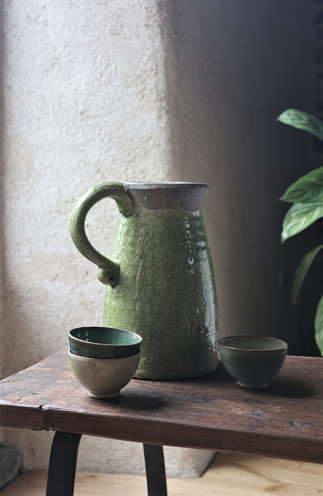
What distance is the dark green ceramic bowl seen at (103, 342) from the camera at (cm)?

89.7

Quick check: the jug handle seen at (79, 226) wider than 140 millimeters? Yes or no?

no

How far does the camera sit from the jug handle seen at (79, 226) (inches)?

36.4

